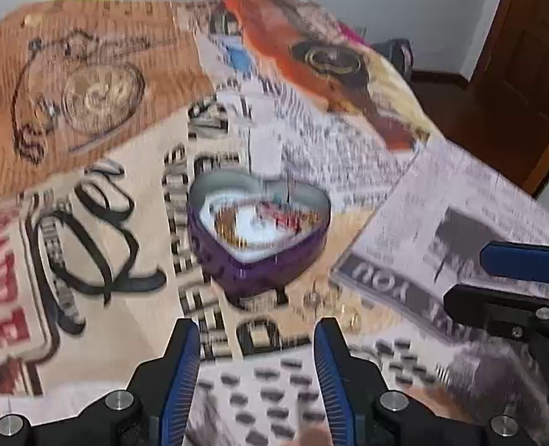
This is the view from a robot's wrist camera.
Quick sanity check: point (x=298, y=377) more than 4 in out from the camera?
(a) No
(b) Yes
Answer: b
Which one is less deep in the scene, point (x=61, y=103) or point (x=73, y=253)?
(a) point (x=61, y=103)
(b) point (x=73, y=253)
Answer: b
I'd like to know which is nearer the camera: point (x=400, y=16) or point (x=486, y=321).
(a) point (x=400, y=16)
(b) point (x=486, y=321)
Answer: b
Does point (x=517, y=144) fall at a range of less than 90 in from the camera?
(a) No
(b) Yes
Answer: b
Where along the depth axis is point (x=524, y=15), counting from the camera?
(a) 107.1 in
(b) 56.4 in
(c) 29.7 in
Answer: b
